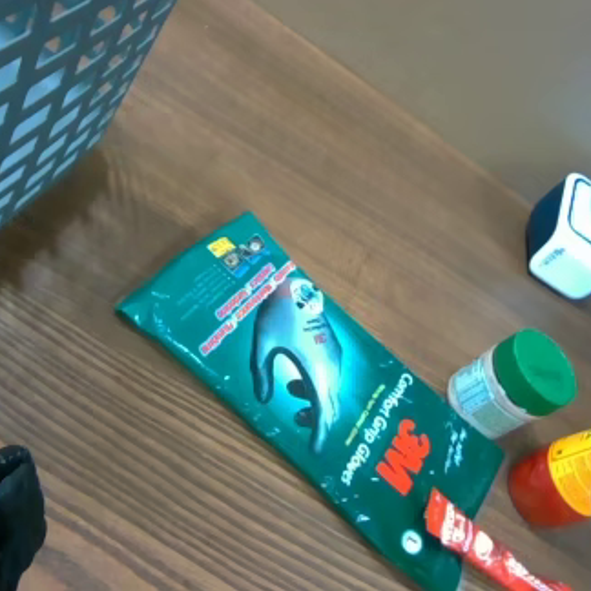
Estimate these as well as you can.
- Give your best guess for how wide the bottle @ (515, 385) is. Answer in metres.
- 0.058 metres.
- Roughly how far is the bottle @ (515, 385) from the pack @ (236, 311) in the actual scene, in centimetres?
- 21.5 centimetres.
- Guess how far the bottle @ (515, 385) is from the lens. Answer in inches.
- 17.5 inches.
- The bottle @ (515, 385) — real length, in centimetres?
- 9.5 centimetres.
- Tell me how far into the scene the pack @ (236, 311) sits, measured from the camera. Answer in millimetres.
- 413 millimetres.
